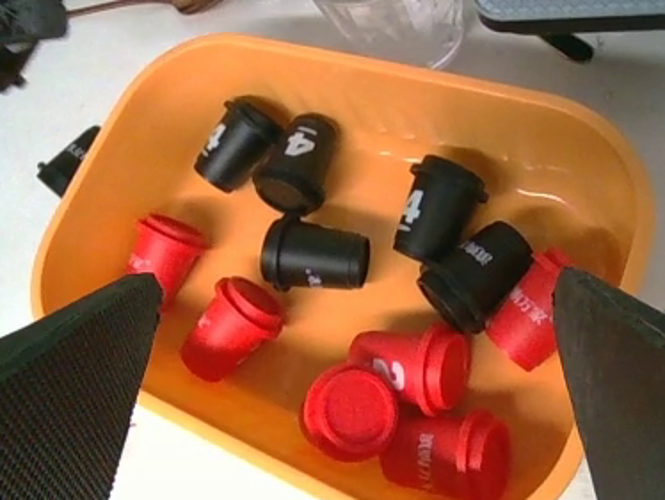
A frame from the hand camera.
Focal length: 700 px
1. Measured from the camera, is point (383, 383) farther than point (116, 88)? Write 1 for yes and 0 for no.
0
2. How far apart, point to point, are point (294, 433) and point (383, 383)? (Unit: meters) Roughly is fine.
Approximately 0.06 m
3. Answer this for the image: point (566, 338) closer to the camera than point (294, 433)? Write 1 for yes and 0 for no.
1
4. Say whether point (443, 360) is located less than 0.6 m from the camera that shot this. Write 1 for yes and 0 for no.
1
